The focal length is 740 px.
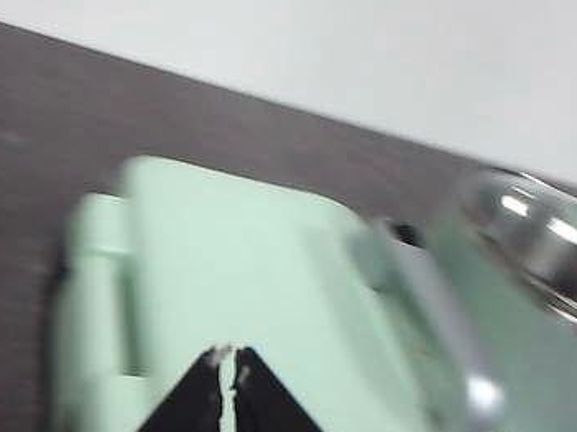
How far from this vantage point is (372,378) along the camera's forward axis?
1.189 feet

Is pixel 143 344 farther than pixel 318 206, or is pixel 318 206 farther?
pixel 318 206

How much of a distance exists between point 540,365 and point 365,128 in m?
0.489

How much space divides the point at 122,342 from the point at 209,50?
1.605ft

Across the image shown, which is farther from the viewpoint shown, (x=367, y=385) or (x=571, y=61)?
(x=571, y=61)

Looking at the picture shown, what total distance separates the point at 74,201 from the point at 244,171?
0.599ft

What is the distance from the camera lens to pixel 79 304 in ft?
1.137

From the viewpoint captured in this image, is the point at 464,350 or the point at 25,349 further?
the point at 25,349

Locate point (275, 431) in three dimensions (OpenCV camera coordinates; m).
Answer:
(-0.002, 0.026, 0.093)

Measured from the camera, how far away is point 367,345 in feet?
1.246

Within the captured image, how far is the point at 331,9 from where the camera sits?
770mm

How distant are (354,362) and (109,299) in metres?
0.121

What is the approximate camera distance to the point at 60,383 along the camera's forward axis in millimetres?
353

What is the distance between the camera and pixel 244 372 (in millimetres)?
110

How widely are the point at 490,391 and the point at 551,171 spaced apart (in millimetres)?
731

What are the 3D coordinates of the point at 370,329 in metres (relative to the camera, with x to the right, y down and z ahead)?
(0.042, 0.059, 0.393)

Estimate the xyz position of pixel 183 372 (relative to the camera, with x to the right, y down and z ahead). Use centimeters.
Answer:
(-4.4, 6.6, 31.4)

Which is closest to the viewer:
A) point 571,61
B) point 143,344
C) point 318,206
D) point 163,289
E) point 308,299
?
point 143,344

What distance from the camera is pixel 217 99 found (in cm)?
74.9

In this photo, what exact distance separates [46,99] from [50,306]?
0.237 meters

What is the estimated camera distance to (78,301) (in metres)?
0.350

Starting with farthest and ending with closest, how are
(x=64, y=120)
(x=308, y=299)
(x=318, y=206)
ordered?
(x=64, y=120)
(x=318, y=206)
(x=308, y=299)

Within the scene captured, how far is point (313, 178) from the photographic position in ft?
2.309
